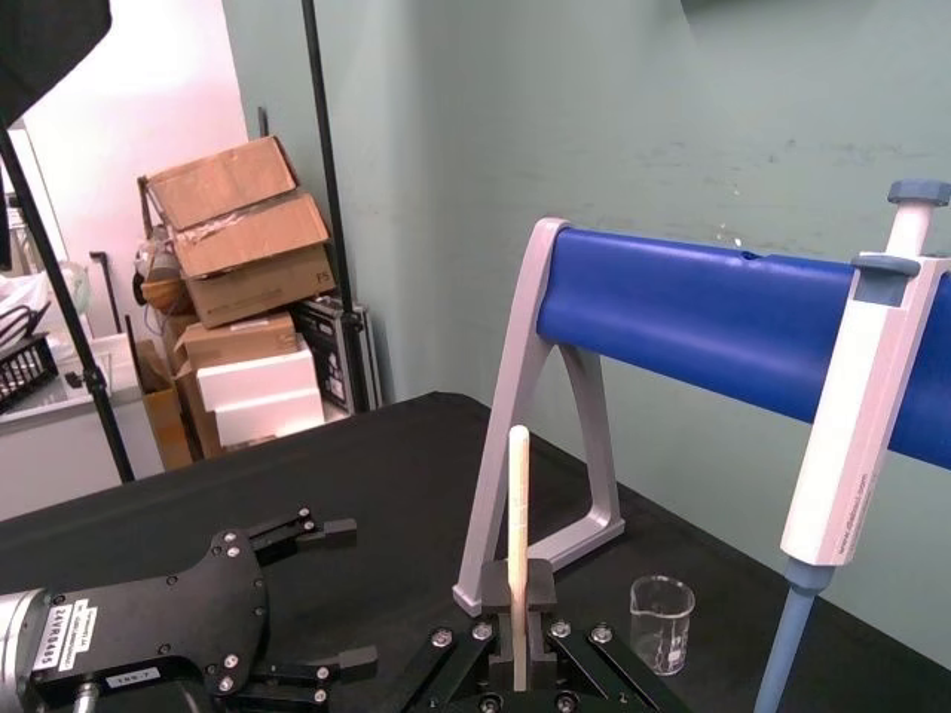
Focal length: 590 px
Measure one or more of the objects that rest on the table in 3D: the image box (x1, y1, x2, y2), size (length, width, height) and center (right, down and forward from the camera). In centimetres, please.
1. glass beaker: [630, 575, 695, 676]; [3.8, 3.8, 4.9]; [12.0, 17.6, 37.5] cm

